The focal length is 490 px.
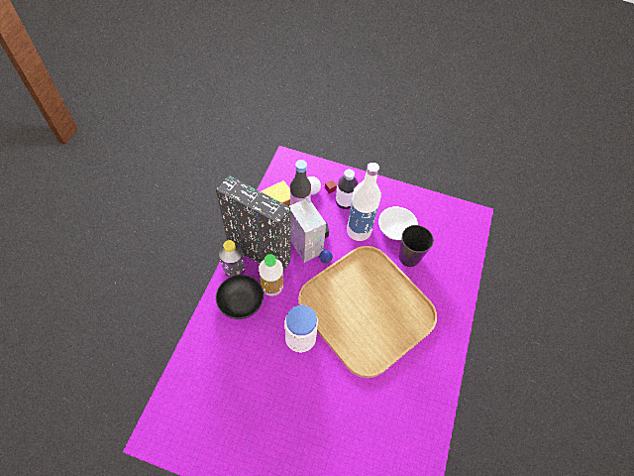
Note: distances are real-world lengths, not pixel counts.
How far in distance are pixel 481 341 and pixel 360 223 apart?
3.933 feet

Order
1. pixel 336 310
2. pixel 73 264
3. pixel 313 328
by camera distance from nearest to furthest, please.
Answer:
pixel 313 328 < pixel 336 310 < pixel 73 264

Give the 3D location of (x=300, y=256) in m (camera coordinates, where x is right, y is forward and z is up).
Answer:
(-0.048, 1.427, -0.054)

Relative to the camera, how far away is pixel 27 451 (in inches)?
76.21

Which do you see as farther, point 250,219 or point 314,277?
point 314,277

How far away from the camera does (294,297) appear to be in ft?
4.478

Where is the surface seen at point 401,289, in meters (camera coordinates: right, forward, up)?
(0.241, 1.389, -0.145)

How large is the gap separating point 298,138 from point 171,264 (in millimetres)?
1039

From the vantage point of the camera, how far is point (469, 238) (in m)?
1.491

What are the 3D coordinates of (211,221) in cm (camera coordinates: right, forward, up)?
(-54.7, 252.8, 8.5)

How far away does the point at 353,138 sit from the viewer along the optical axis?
112.97 inches

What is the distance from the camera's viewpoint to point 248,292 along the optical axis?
136.2 centimetres

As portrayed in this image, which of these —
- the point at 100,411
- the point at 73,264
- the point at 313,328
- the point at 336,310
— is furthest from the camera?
the point at 73,264

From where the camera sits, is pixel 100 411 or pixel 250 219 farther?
pixel 100 411

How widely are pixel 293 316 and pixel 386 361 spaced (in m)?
0.288

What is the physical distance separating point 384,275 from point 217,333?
0.497 metres

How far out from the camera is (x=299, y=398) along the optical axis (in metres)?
1.224

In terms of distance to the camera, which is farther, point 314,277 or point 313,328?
point 314,277

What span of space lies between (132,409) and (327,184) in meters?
1.292

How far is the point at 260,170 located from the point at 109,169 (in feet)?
2.693

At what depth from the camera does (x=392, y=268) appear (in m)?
1.423

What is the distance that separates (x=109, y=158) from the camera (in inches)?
106.75

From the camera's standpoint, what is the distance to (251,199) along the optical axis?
3.906 feet
